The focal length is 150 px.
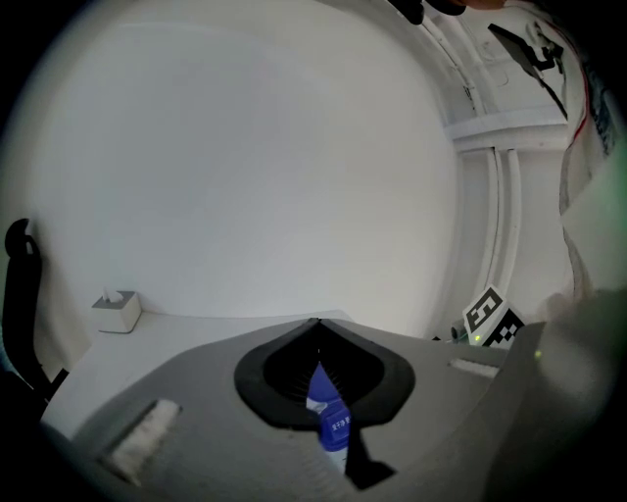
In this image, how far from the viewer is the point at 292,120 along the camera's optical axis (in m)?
0.371

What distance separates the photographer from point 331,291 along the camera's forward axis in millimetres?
543

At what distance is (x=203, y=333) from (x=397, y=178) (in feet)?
2.988

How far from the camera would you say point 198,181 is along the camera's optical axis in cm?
31.2

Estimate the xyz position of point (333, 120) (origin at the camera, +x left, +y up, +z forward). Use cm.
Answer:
(-7.0, 45.3, 41.9)

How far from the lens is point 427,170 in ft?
2.227

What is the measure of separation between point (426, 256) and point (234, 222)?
1.026 m

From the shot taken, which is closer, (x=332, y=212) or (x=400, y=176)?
(x=332, y=212)

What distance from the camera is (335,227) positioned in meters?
0.498

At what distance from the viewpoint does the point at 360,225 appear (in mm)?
538

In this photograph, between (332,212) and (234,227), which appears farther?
(332,212)

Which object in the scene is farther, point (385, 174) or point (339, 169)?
point (385, 174)

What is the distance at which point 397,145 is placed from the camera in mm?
553

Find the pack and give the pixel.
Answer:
(331, 424)

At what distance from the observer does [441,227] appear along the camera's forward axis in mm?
836

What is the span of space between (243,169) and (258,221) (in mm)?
151

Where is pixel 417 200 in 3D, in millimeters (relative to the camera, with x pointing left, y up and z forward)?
(-552, 258, 668)

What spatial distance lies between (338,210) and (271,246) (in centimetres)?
25.1
